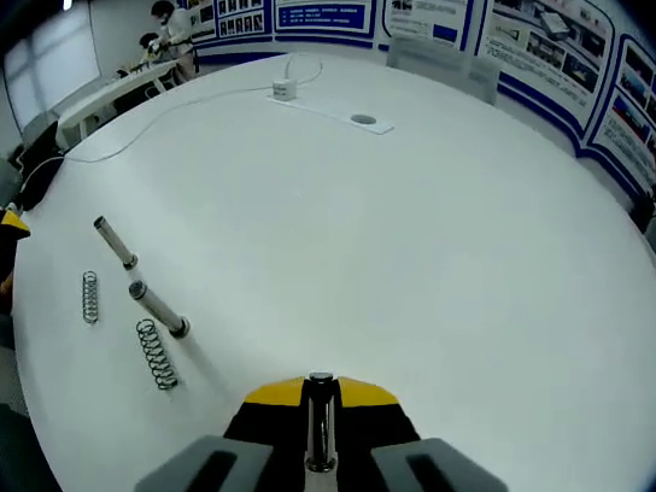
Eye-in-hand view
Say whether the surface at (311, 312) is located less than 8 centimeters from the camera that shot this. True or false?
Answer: false
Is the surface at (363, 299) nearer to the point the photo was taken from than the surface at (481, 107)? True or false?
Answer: true
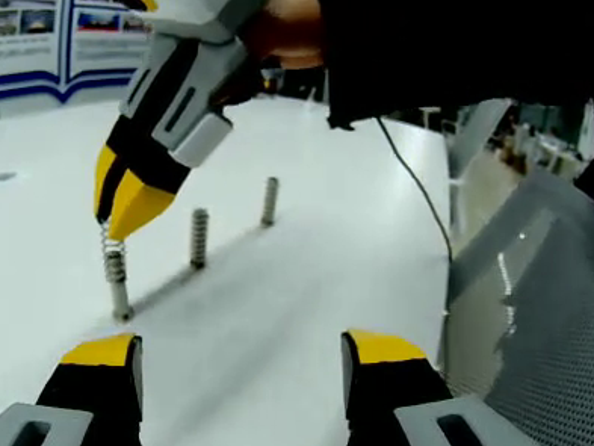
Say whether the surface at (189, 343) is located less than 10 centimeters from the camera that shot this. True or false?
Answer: false
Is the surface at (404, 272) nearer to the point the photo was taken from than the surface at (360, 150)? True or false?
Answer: true
